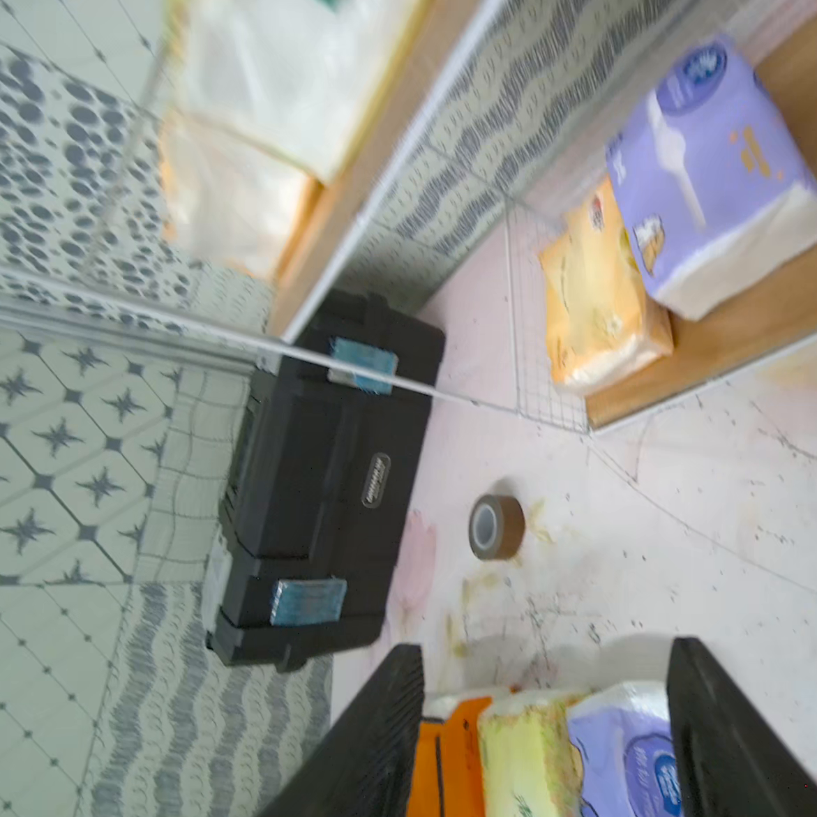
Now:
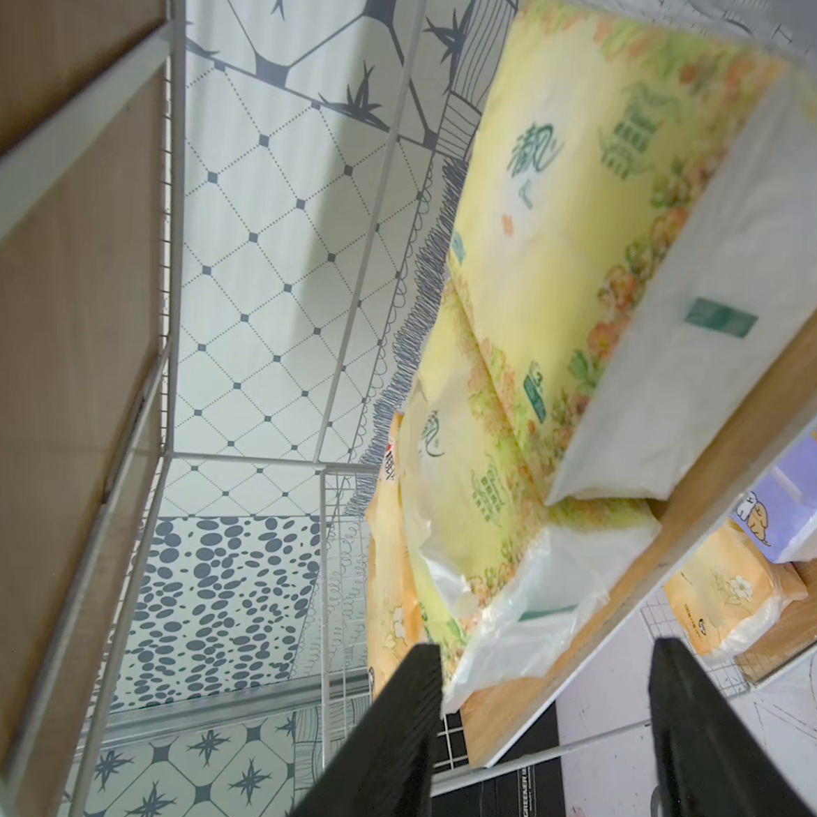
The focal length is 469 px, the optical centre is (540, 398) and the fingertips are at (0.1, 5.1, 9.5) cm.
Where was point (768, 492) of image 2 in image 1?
[673, 215]
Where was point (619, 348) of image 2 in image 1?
out of view
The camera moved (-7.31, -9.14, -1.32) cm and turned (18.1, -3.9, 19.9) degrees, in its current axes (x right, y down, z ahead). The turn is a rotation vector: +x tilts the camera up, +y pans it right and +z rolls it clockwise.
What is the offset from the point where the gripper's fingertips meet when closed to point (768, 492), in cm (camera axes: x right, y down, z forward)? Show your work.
Match in image 1: (673, 215)
Lens distortion: small, but non-square pixels can throw off triangulation
Depth by eye ≈ 30.3 cm
Right of the camera ≈ 14.7 cm
Down from the camera ≈ 5.7 cm
From the fingertips = (right, down, depth) - fingertips = (14.7, 5.7, 30.3) - (0.1, 5.1, 9.5) = (14.6, 0.6, 20.8) cm
Is that point where the fingertips would close? no
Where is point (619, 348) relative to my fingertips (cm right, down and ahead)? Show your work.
Match in image 1: out of view, so can't triangulate
Depth by eye ≈ 9.4 cm
Right of the camera = (x - centre x) * depth / focal length = (619 - 540) * 9.4 / 469 = 1.6 cm
Down from the camera = (y - centre y) * depth / focal length = (348 - 398) * 9.4 / 469 = -1.0 cm
From the fingertips = (right, down, depth) - fingertips = (1.6, -1.0, 9.4) - (0.1, 5.1, 9.5) = (1.5, -6.1, -0.1) cm
Is that point where the fingertips would close? no
